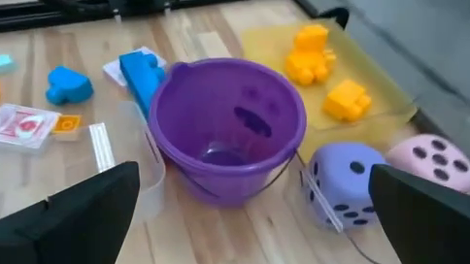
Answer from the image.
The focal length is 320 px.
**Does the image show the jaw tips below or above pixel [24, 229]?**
above

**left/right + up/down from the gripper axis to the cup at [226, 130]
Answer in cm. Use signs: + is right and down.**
-1.1, 11.5

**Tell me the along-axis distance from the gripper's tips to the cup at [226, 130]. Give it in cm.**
32.2

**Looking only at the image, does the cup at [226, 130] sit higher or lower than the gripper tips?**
higher

